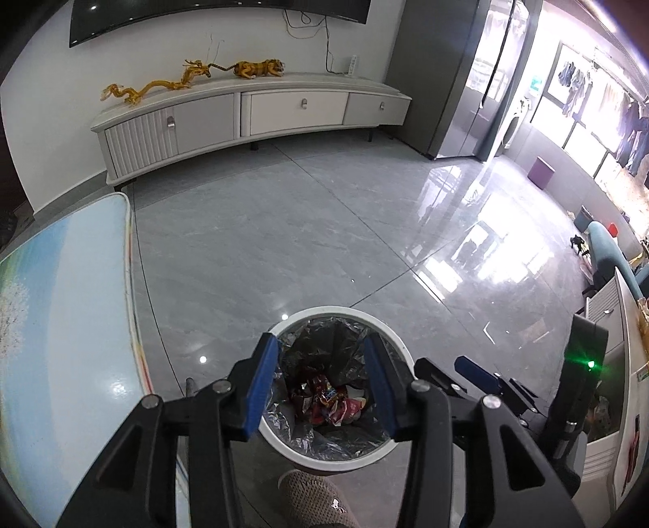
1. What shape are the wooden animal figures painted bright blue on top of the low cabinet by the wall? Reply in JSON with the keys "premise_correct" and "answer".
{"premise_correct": false, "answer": "The figures on the cabinet are golden, not bright blue; one is long and winding like a dragon, and another looks like a big cat."}
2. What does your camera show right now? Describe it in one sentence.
My gripper is held over an open bin on a shiny grey tiled floor in a home, with a low cabinet by the wall ahead and clothes hanging by a bright window to the right.
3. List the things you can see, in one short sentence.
I can see a lined bin, a TV cabinet with golden animal figures, a tall grey appliance, a table, hanging clothes and a shoe.
4. quick q: the round white trash bin at pixel column 365, row 321 under 530 mm from the cam?
yes
5. What depth does the camera see the long white TV cabinet at pixel column 252, row 110 at? [mm]
895 mm
